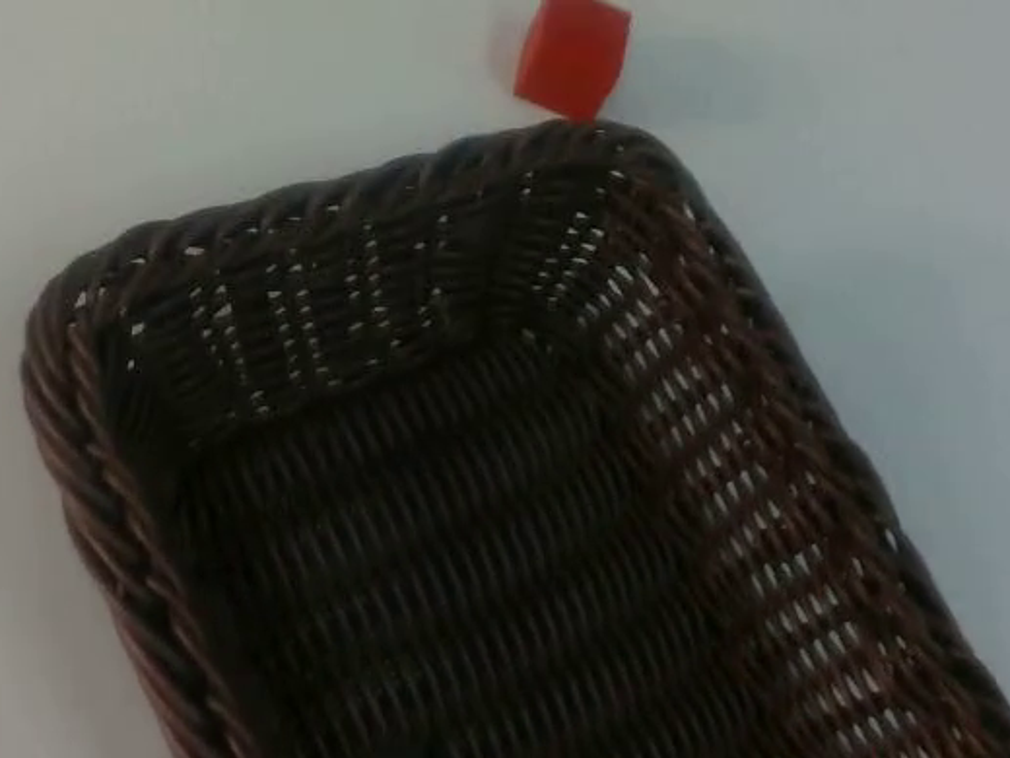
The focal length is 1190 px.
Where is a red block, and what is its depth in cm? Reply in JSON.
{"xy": [572, 55], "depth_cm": 39.7}
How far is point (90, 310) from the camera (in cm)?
27.2
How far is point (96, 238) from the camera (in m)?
0.35
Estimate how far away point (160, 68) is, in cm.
37.3
